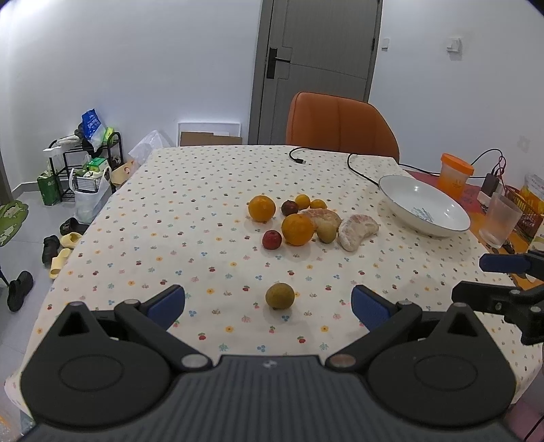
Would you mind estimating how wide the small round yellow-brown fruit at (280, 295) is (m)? 0.03 metres
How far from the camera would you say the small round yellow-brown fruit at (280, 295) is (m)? 0.23 metres
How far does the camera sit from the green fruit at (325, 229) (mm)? 331 millimetres
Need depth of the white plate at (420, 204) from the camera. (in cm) 47 centimetres
